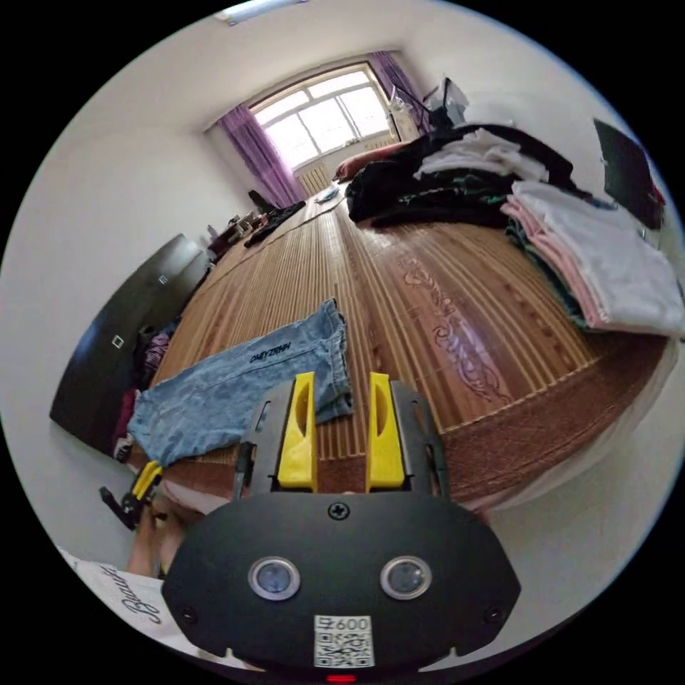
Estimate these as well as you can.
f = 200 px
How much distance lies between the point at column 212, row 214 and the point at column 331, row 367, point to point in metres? 3.706 m
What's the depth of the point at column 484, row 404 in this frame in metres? 0.173 m
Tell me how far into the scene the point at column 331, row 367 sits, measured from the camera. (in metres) 0.331 m
